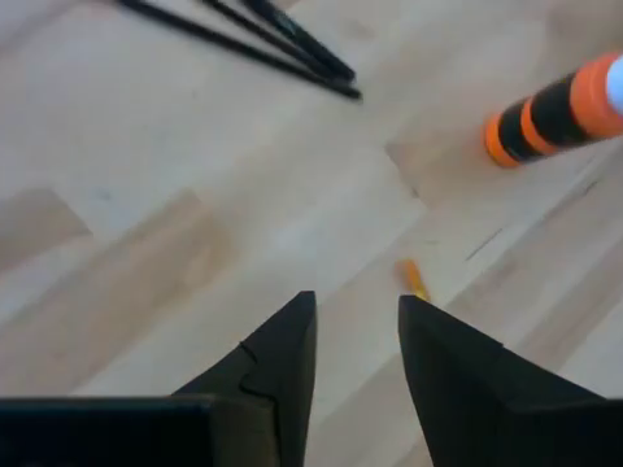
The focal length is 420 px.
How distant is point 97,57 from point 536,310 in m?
0.270

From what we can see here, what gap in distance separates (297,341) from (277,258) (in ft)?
0.453

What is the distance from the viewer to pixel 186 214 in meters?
0.207

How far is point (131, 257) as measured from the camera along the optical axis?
20.1 cm

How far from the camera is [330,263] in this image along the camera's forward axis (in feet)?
0.718

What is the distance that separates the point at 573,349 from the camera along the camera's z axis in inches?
9.59

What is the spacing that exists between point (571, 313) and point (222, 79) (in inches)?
9.36

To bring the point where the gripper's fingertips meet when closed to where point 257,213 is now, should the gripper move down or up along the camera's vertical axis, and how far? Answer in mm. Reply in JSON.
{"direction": "up", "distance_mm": 30}

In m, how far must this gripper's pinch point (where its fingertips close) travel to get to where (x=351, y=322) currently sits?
0.114

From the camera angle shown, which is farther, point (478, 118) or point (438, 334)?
point (478, 118)

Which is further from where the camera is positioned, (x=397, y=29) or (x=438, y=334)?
(x=397, y=29)

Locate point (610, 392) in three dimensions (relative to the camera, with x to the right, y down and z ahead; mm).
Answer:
(181, 96, 247)

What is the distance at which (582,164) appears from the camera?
252 millimetres

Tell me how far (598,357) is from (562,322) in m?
0.034

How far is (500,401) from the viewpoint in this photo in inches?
2.25

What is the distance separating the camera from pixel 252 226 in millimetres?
212

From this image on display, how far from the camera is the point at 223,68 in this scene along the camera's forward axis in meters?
0.214

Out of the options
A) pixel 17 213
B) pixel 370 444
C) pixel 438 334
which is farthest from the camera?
pixel 370 444

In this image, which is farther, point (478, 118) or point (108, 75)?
point (478, 118)

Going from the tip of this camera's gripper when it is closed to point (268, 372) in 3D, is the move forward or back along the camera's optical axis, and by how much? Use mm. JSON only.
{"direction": "back", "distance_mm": 43}

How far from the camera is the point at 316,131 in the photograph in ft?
0.726

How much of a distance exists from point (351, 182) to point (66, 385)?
0.550 feet

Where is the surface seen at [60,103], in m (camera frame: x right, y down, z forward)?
(-0.118, -0.061, 0.199)

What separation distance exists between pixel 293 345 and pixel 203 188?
149mm

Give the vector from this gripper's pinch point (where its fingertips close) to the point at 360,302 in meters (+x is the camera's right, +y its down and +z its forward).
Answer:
(0.013, 0.016, 0.112)

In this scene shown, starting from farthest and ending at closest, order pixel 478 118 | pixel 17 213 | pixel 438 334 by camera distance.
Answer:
pixel 478 118 → pixel 17 213 → pixel 438 334

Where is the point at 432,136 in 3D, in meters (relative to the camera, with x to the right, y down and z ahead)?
(0.068, -0.054, 0.234)
